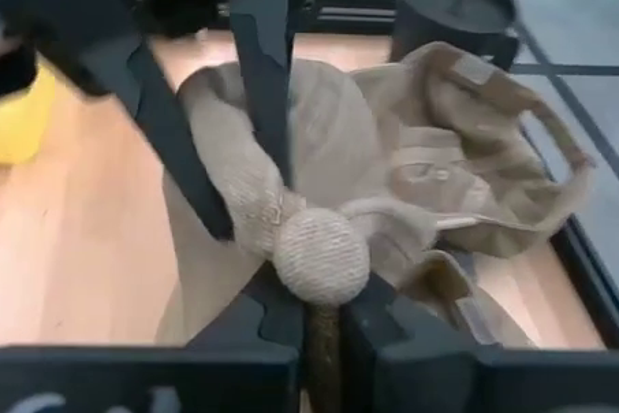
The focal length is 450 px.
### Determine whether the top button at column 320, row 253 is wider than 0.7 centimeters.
yes

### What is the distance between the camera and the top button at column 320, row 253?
7.6 centimeters

